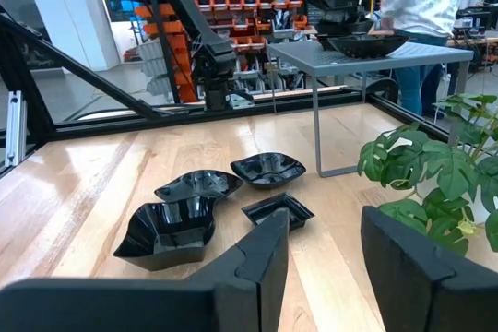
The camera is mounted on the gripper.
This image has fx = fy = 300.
Homework: in the wrist camera image, how far above or below the gripper axis is the glossy black plate @ (170, 231)? -> 12.6 cm down.
How far to go forward till I'm level with the glossy black plate @ (170, 231)? -> Roughly 18.8 cm.
side-to-side offset of the glossy black plate @ (170, 231) from fingertips -> 14.8 cm to the left.
